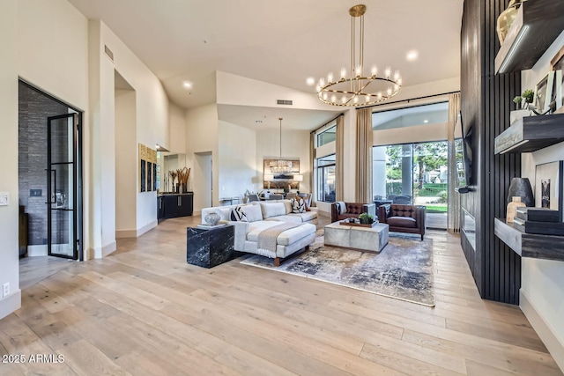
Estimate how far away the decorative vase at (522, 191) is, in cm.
233.0
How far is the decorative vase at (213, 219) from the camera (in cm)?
420.7
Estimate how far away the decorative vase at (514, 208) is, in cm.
223.5
